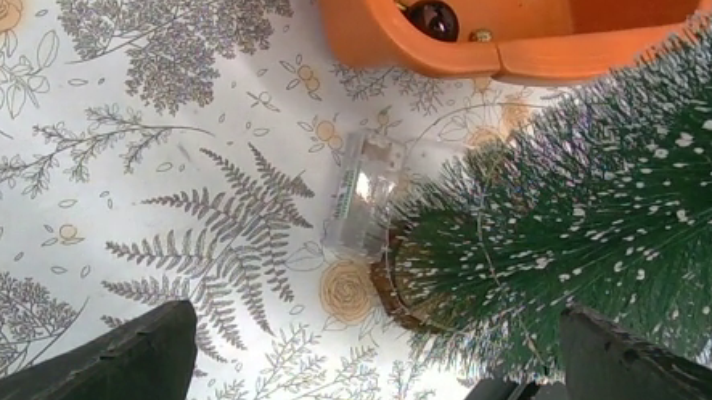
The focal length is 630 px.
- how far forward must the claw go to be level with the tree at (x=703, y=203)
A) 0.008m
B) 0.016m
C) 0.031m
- C
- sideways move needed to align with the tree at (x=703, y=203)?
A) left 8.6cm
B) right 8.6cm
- B
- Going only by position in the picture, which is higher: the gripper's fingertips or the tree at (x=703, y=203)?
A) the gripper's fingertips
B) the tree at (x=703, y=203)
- B
